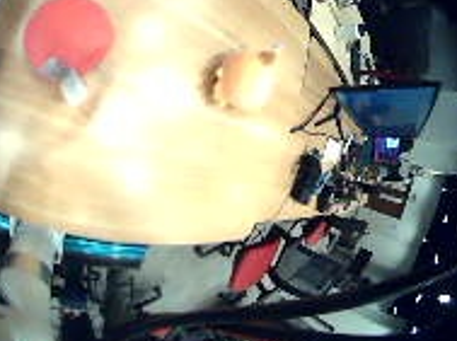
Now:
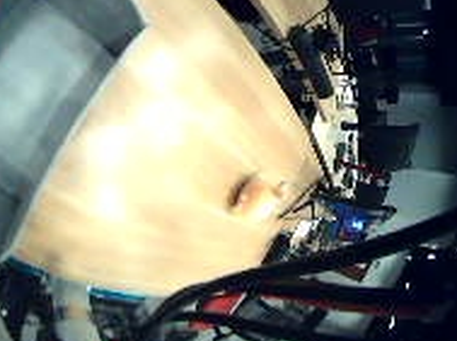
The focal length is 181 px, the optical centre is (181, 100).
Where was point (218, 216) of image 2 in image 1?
[197, 112]
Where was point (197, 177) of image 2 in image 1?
[143, 52]
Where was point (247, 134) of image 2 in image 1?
[208, 1]
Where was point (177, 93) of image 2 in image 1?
out of view
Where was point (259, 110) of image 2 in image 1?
out of view
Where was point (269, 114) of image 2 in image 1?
out of view
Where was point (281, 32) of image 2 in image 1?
out of view
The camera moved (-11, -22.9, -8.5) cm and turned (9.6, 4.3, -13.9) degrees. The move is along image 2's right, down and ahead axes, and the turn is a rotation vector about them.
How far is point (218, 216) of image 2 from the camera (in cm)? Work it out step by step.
In image 1: (197, 112)
Lens distortion: too large to triangulate
Depth by eye: about 44.1 cm
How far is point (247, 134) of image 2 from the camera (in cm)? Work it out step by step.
In image 1: (208, 1)
Lens distortion: too large to triangulate
Depth by eye: about 48.1 cm
